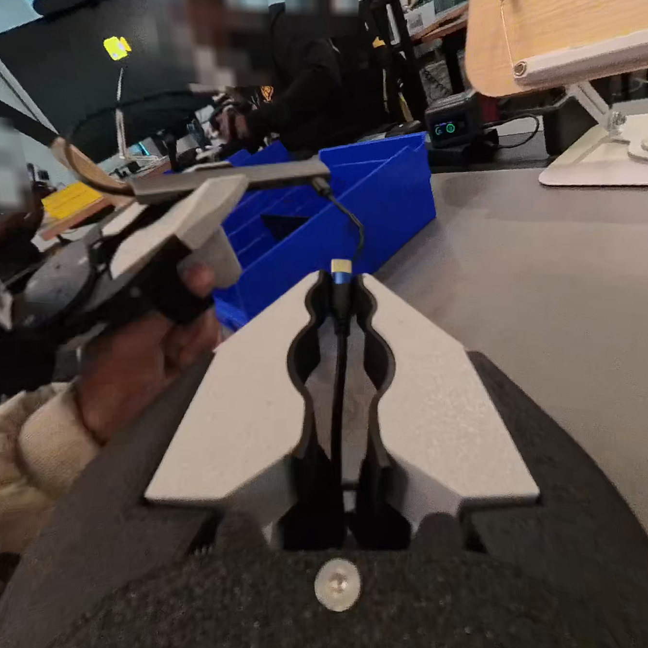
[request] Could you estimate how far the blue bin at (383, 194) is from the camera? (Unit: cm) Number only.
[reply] 41.9
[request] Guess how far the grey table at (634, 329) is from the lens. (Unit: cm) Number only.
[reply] 24.6
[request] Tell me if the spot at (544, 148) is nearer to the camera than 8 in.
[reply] no
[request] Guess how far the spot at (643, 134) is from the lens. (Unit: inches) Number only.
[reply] 16.0
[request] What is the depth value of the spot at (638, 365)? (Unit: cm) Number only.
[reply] 22.8
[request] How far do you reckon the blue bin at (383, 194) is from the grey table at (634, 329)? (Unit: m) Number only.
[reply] 0.266
